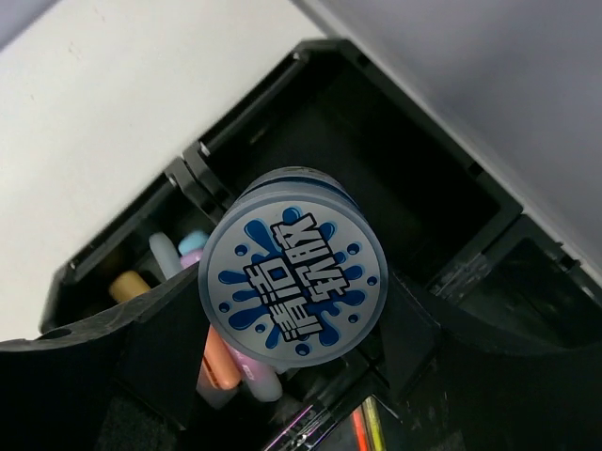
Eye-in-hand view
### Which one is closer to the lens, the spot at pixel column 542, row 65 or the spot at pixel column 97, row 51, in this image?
spot at pixel column 542, row 65

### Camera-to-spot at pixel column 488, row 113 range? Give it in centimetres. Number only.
28.7

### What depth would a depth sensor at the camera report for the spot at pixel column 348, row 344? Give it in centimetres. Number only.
12.8

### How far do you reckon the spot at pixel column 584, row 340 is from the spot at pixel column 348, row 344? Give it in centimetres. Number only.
19.8

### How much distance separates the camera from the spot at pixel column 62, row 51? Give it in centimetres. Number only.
30.1

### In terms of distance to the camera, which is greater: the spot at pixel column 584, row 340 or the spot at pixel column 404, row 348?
spot at pixel column 584, row 340

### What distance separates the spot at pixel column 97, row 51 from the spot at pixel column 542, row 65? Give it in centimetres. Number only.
32.8

